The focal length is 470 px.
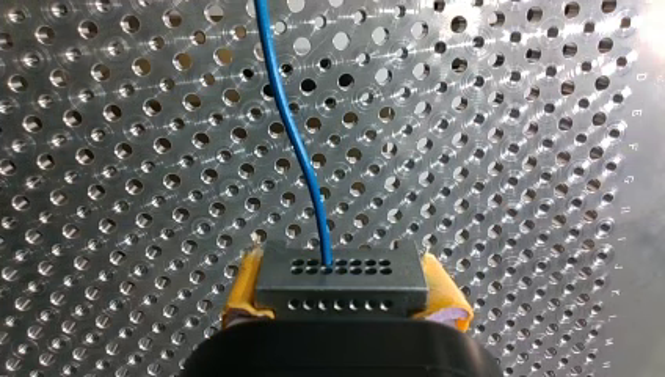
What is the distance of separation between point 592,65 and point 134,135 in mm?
246

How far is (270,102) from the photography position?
0.25 metres

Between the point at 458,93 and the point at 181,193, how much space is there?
0.16m

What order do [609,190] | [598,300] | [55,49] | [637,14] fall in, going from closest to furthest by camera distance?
[55,49] < [637,14] < [609,190] < [598,300]

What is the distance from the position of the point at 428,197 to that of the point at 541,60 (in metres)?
0.09

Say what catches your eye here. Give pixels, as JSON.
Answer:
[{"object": "blue cable", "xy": [303, 150]}]

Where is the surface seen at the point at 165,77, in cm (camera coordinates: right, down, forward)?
(-8.5, -6.2, 23.7)

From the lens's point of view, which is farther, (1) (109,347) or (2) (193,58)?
(1) (109,347)

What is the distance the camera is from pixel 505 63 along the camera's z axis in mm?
251

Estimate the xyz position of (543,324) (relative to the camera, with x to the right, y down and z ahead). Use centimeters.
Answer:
(13.9, 8.2, 31.7)

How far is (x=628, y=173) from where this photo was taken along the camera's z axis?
0.28 m

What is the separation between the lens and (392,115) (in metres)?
0.26

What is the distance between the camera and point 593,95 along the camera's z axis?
10.32 inches

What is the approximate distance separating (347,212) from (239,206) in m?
0.06

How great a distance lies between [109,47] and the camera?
9.05 inches

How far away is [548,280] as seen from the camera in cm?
30.4

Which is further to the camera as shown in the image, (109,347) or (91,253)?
(109,347)

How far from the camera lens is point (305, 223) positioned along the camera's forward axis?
0.27 meters
